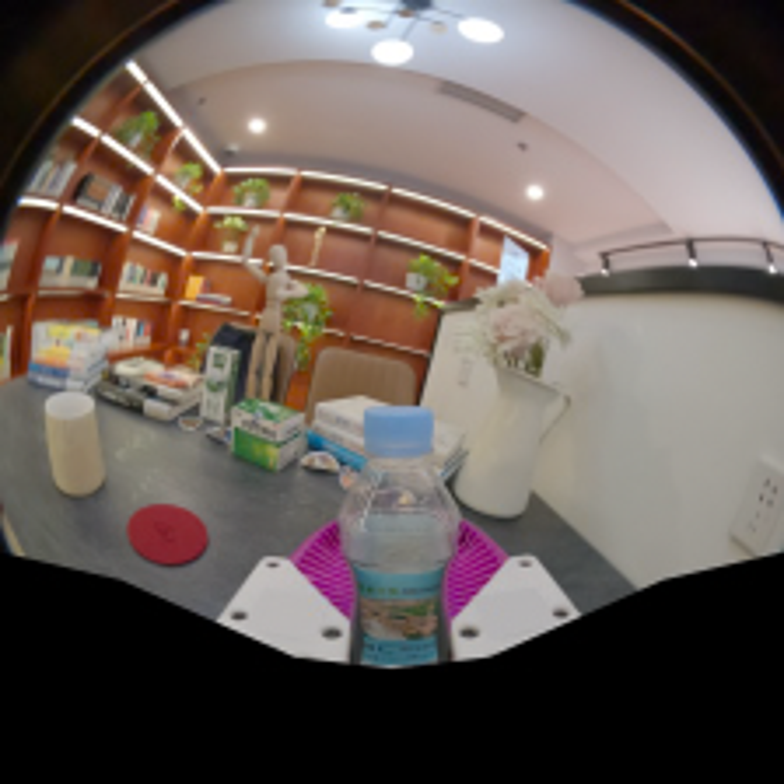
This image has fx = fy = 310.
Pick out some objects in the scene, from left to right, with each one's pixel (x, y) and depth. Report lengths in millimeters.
1. red round coaster: [155, 530], 192 mm
2. green potted plant: [190, 176], 1470 mm
3. book: [194, 285], 2042 mm
4. green potted plant: [194, 362], 2219 mm
5. green white box: [222, 362], 467 mm
6. green potted plant: [232, 225], 1950 mm
7. green potted plant: [253, 190], 1879 mm
8. green white box: [271, 421], 380 mm
9. green white box: [271, 456], 387 mm
10. wooden mannequin figure: [281, 288], 446 mm
11. green potted plant: [306, 316], 2158 mm
12. brown chair: [337, 372], 1080 mm
13. green potted plant: [348, 204], 2059 mm
14. green potted plant: [425, 278], 2223 mm
15. white pitcher vase: [495, 477], 398 mm
16. white flower bouquet: [516, 323], 340 mm

